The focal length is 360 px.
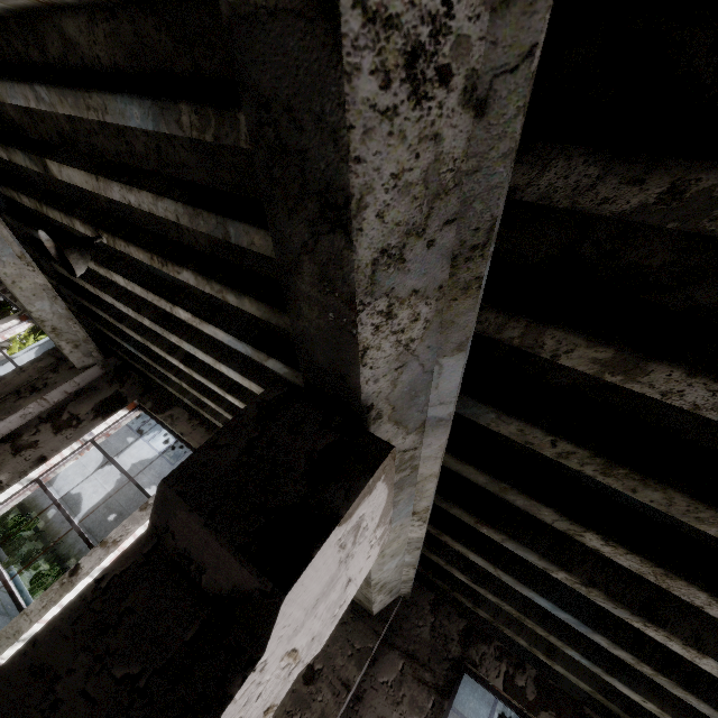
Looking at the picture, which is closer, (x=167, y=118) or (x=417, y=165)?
(x=417, y=165)

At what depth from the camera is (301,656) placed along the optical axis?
4.10 ft

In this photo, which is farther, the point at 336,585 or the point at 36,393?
the point at 36,393

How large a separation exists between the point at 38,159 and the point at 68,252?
35.5 inches

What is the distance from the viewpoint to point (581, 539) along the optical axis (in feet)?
5.96

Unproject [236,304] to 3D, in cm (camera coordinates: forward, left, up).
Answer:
(251, 86, 38)

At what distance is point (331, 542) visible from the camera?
103 cm

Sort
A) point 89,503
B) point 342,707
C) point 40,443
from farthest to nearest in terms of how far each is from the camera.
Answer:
point 89,503, point 40,443, point 342,707

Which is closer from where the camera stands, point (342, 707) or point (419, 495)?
point (419, 495)

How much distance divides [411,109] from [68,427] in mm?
6840

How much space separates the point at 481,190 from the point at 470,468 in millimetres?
1575

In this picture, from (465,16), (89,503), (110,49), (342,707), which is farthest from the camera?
(89,503)

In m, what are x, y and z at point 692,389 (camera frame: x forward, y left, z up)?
(1.09, -1.01, -0.09)

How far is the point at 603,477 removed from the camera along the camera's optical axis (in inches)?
58.9

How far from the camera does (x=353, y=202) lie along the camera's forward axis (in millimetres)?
724

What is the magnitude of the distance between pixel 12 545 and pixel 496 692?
1478cm

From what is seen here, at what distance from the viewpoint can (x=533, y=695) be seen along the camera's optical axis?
322 cm

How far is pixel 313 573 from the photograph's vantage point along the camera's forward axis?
1.01 metres

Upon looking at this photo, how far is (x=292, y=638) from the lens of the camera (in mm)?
1079

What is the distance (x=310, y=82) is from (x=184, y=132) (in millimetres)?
1503

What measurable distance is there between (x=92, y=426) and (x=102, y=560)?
2196mm

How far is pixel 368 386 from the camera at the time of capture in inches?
44.7

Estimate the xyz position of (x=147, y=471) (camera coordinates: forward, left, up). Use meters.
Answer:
(16.05, 9.45, -5.04)
